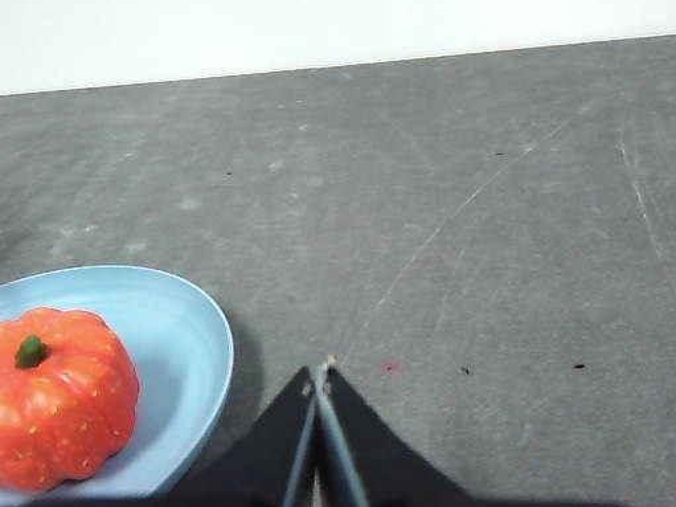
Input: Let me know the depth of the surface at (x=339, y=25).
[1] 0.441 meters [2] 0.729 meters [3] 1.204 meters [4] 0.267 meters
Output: [2]
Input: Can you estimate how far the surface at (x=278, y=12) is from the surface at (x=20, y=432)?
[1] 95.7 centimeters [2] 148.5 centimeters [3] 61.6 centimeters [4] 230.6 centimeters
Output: [3]
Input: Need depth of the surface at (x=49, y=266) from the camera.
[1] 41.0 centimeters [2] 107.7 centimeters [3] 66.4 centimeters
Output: [1]
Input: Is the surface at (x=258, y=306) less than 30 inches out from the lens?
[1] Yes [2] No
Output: [1]
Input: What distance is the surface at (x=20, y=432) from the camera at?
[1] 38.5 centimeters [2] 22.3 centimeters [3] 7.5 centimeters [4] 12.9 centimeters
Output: [2]
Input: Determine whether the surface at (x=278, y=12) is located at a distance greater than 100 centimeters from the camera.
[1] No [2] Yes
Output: [1]
